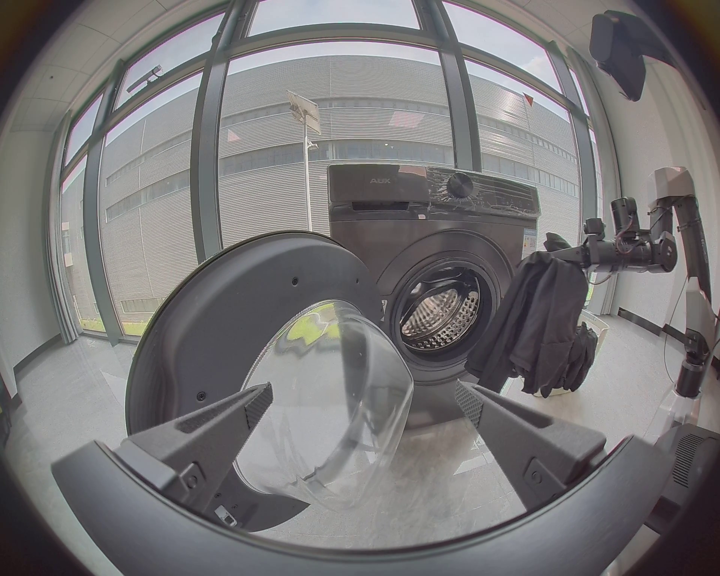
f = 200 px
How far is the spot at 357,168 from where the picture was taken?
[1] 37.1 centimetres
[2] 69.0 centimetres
1
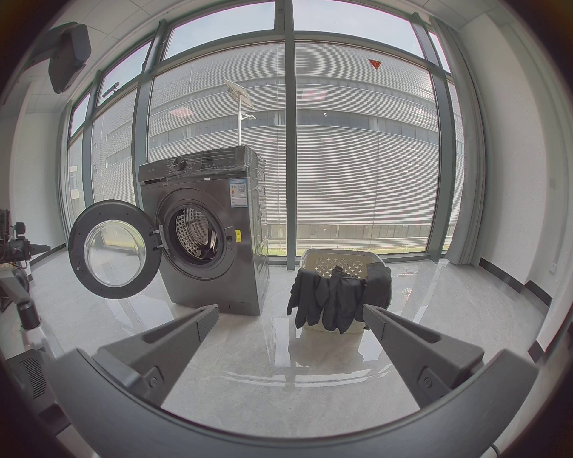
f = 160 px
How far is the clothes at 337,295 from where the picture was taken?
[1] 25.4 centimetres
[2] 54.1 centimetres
2
